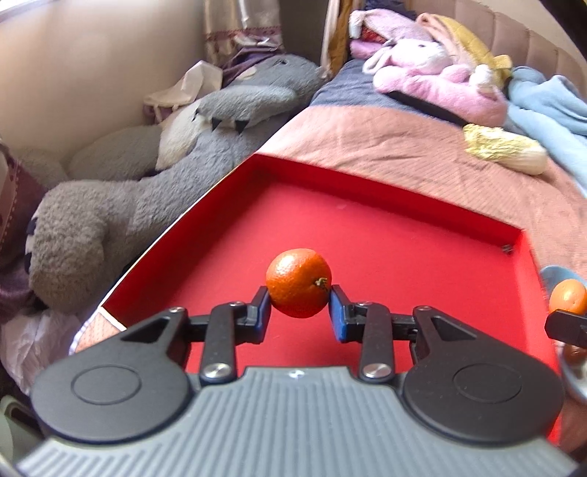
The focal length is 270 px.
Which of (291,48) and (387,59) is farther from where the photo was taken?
(291,48)

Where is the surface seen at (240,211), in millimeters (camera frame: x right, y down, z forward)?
(-59, -15, 274)

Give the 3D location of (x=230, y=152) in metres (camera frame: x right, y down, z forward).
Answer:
(-0.191, -0.210, 0.729)

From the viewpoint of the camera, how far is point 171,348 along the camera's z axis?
0.07 meters

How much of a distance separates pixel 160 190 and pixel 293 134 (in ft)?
1.34

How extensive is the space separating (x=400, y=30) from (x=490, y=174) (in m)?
0.96

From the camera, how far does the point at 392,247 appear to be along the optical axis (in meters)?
0.25

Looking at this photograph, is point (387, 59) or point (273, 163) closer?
point (273, 163)

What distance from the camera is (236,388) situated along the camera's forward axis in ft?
0.18

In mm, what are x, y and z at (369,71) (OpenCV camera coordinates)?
(205, -449, 677)

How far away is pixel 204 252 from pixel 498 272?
0.982 ft

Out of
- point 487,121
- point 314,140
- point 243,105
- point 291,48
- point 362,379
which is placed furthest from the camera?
point 291,48

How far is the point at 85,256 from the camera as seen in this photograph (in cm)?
40.4

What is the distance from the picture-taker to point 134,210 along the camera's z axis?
1.904ft

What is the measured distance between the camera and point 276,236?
0.832 feet

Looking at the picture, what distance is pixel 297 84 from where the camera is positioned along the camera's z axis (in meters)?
1.07

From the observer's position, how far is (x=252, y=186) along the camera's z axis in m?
0.30

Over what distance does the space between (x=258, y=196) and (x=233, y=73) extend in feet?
3.60

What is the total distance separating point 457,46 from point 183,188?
127.6 centimetres

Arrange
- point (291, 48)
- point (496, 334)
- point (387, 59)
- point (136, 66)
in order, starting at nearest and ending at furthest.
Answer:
point (496, 334) < point (387, 59) < point (136, 66) < point (291, 48)

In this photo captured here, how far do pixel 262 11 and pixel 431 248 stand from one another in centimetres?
143.8

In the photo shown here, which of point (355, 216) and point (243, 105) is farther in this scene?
point (243, 105)

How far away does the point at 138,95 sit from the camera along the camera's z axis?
0.93 m
